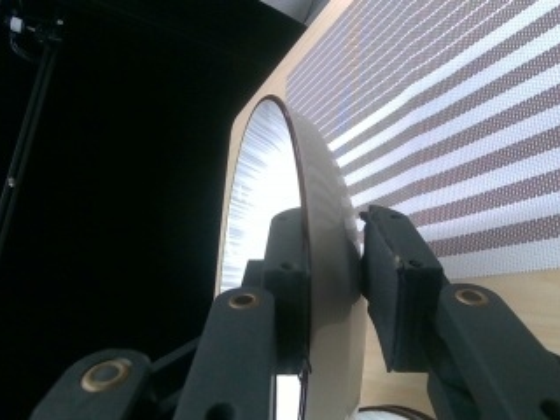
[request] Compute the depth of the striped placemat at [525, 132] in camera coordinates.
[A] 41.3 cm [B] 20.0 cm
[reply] [B] 20.0 cm
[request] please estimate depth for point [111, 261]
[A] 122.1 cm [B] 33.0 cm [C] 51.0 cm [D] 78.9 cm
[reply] [A] 122.1 cm
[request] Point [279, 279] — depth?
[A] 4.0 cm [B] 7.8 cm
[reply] [B] 7.8 cm
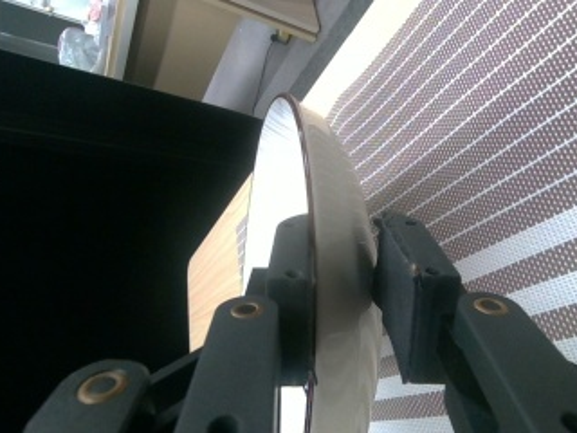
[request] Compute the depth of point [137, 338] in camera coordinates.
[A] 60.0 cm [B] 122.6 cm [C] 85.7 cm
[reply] [B] 122.6 cm
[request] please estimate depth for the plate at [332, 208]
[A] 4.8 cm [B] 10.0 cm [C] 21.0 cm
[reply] [B] 10.0 cm
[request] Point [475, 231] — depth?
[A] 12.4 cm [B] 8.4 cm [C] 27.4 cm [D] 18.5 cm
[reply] [D] 18.5 cm
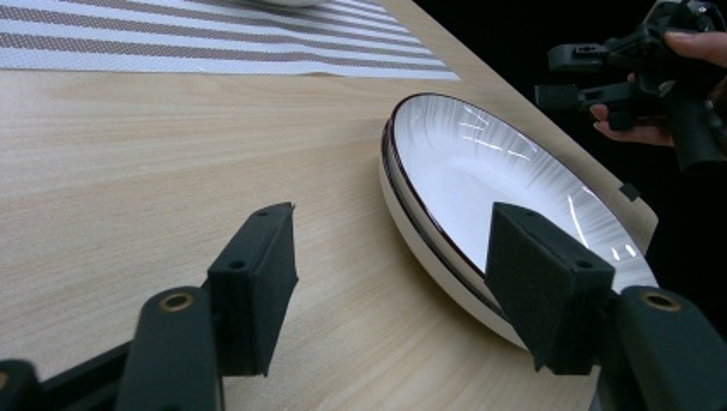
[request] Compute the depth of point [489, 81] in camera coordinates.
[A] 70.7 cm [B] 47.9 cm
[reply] [B] 47.9 cm
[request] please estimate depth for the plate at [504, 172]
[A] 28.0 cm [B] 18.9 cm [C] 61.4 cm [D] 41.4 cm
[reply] [A] 28.0 cm
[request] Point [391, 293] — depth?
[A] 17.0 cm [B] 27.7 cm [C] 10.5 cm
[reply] [A] 17.0 cm
